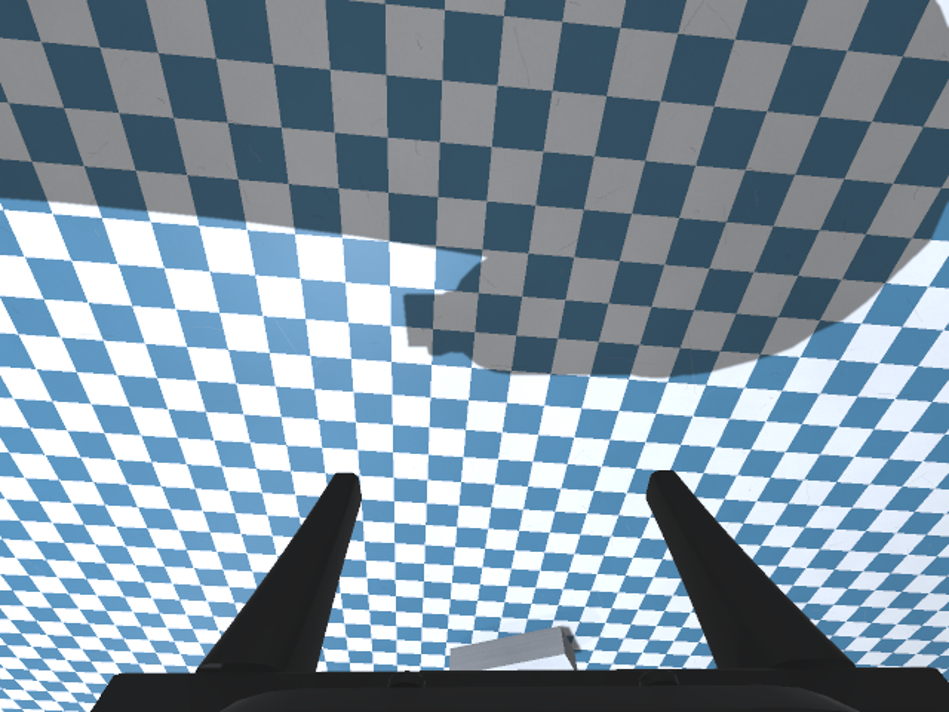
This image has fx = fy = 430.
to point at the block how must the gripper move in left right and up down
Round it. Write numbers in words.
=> Right two centimetres; down nineteen centimetres
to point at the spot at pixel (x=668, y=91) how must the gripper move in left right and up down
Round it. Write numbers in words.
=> Right five centimetres; up nine centimetres
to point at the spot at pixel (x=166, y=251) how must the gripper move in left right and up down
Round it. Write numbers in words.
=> Left eleven centimetres; up four centimetres
